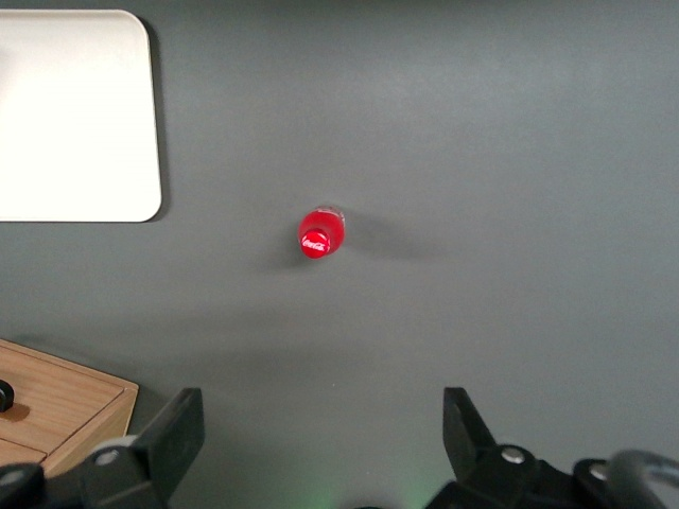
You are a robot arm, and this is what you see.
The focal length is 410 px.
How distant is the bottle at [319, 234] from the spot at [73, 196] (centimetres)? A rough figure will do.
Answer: 39 centimetres
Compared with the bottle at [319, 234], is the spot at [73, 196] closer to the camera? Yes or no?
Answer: No
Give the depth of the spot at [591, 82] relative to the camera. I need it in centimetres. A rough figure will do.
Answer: 53 centimetres
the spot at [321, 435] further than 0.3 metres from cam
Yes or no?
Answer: Yes
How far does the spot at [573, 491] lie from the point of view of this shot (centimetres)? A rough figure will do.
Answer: 9 centimetres
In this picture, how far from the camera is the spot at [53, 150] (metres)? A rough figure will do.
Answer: 0.55 metres
